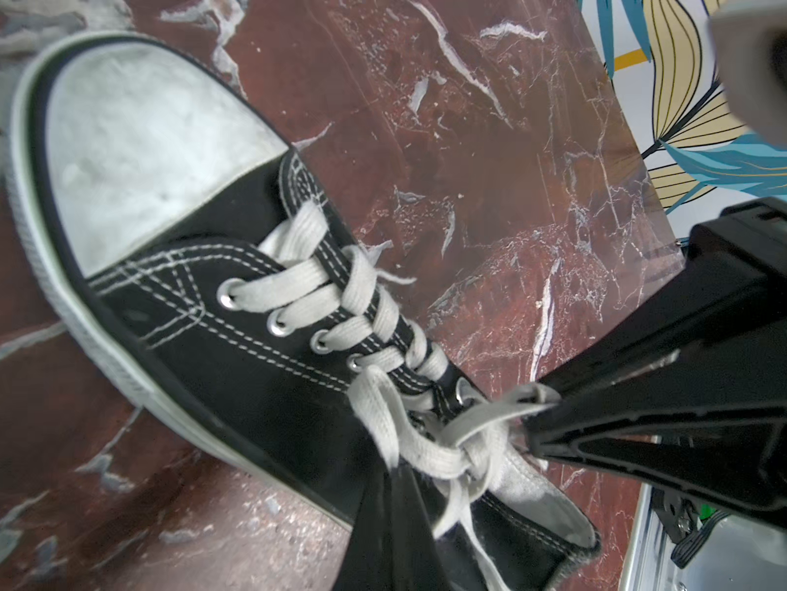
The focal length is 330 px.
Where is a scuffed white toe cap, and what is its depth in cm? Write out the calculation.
Position in the image: (151, 136)
Edges: (51, 189), (215, 80)
Span in pixels = √((215 − 51)² + (189 − 80)²) = 197 px
Physical span ≈ 5.3 cm
Depth = focal length × physical span / span in pixels = 330 × 5.3 / 197 = 8.9 cm
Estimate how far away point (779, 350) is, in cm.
8.1
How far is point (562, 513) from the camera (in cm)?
14.3
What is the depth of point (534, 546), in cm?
13.9
